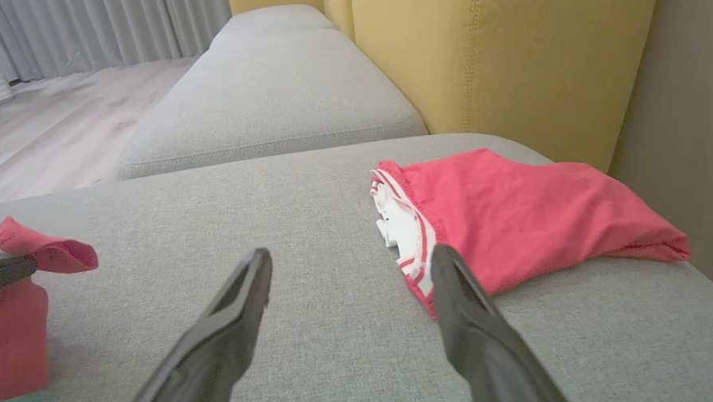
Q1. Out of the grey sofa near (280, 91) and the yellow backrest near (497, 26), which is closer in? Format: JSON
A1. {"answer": "yellow backrest"}

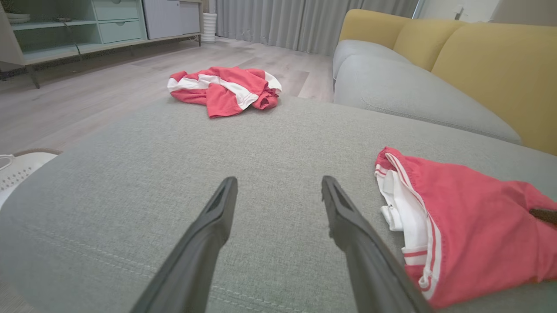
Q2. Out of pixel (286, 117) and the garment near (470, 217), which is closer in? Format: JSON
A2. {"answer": "garment near (470, 217)"}

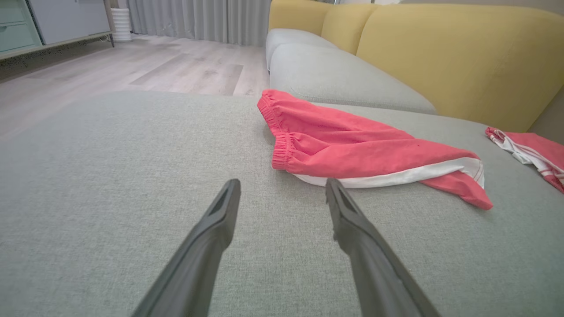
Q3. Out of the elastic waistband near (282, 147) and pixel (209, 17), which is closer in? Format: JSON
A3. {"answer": "elastic waistband near (282, 147)"}

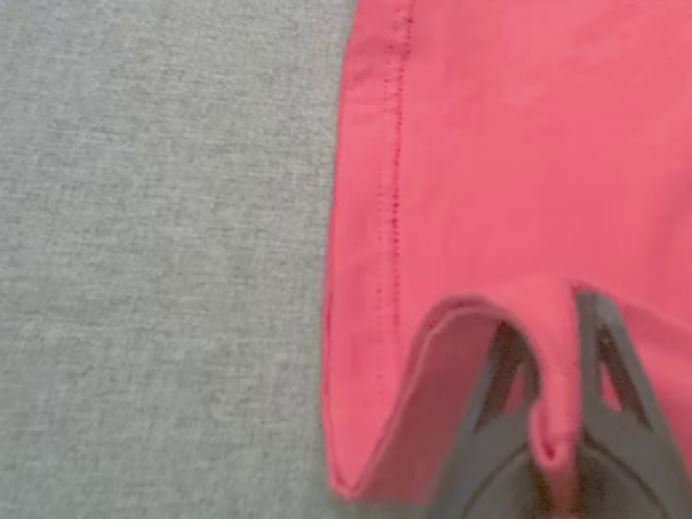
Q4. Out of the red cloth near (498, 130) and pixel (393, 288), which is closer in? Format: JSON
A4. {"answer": "pixel (393, 288)"}

